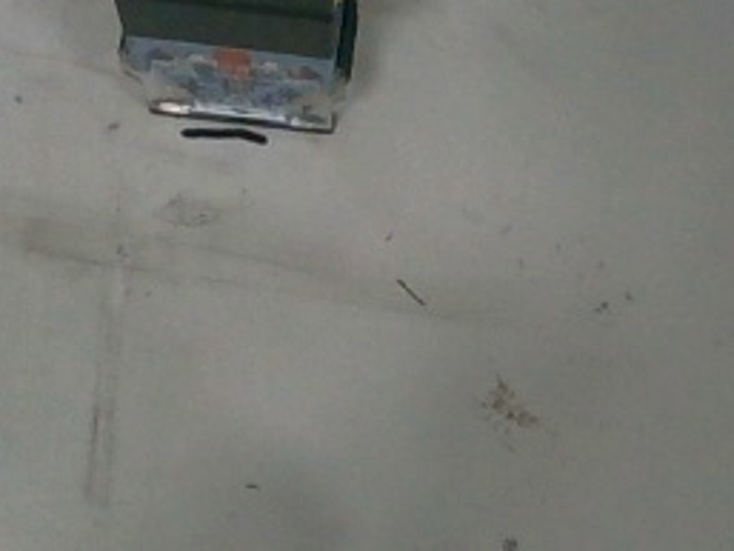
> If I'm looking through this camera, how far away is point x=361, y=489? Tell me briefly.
I'd estimate 18.2 centimetres.
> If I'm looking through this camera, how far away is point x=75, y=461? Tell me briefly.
18.2 centimetres.
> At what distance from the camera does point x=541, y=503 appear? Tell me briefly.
I'd estimate 18.2 centimetres.
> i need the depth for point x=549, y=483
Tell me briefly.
Estimated at 18.4 centimetres.
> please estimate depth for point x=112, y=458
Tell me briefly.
It's 18.3 centimetres away.
